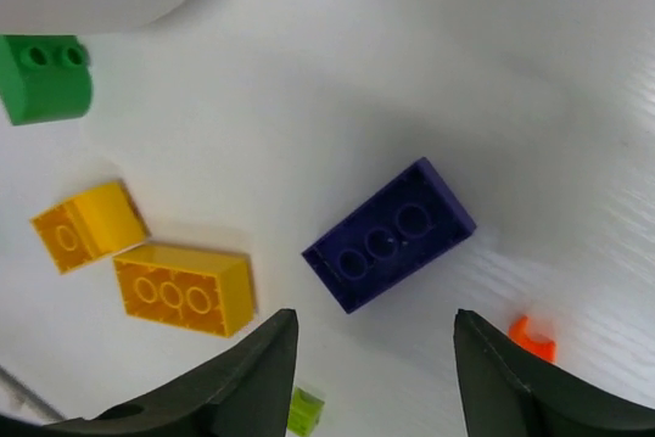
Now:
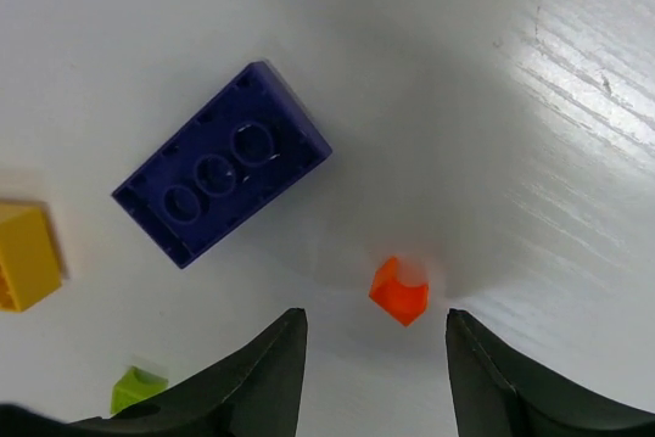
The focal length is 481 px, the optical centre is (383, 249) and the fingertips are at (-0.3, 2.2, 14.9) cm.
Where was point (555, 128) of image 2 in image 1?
out of view
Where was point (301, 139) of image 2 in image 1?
[452, 218]
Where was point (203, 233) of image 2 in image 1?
[368, 286]
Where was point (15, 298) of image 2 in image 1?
[225, 327]
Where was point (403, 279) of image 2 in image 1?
[532, 336]
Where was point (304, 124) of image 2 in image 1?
[456, 207]
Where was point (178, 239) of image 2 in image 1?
[347, 290]
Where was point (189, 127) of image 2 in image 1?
[365, 206]
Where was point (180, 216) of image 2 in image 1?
[351, 272]
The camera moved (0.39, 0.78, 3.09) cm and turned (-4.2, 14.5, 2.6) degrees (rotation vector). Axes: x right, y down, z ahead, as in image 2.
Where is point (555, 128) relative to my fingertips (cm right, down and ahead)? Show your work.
In image 1: out of view, so can't triangulate
Depth by eye ~ 13.2 cm
Right of the camera = (x - centre x) * depth / focal length = (555 - 383) * 13.2 / 481 = 4.7 cm
Down from the camera = (y - centre y) * depth / focal length = (128 - 249) * 13.2 / 481 = -3.3 cm
From the fingertips = (right, down, depth) - fingertips = (4.7, -3.3, 13.2) - (-0.3, 2.2, 14.9) = (5.0, -5.5, -1.7) cm
Would the fingertips close on that exact spot? no
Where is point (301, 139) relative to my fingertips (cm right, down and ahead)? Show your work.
In image 1: (452, 218)
Lens distortion: small
With the camera's turn undone = (452, 218) rotated by (4.2, -14.5, -2.6) degrees = (327, 182)
Parallax in y = 182 - 139 = 43 px
Pixels from centre = 182 - 249 = -67 px
Depth = (focal length * move down - pixels from centre * move ahead) / parallax = (481 * 0.78 - (-67) * 3.09) / 43 = (375.18 - (-207.03)) / 43 = 582.21 / 43 = 13.5 cm
Right of the camera = (x - centre x) * depth / focal length = (301 - 383) * 13.5 / 481 = -2.3 cm
Down from the camera = (y - centre y) * depth / focal length = (139 - 249) * 13.5 / 481 = -3.1 cm
From the fingertips = (right, down, depth) - fingertips = (-2.3, -3.1, 13.5) - (-0.3, 2.2, 14.9) = (-2.0, -5.3, -1.4) cm
Would the fingertips close on that exact spot? no
